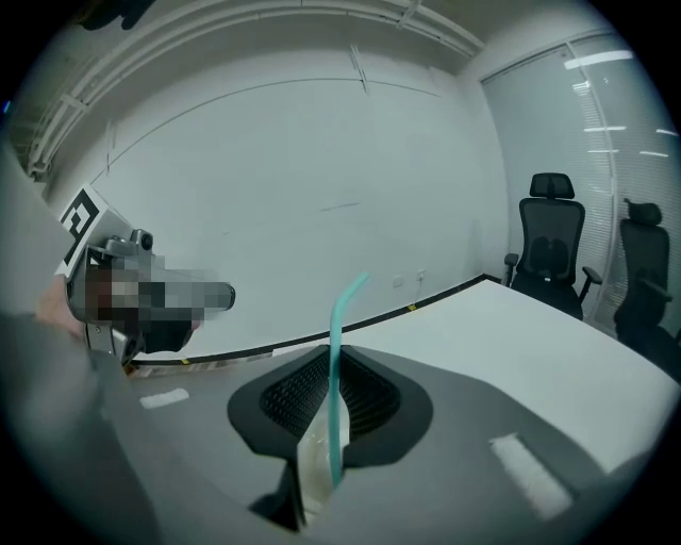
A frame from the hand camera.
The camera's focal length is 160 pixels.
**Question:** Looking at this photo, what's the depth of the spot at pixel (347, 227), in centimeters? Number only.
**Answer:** 109.6

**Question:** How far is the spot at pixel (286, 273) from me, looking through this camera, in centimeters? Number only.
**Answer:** 110.6

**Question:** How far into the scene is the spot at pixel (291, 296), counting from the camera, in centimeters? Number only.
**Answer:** 115.9

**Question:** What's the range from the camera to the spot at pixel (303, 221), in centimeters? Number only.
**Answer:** 103.4

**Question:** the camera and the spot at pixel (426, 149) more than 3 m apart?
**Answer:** No.

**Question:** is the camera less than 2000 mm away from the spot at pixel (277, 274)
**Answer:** Yes.

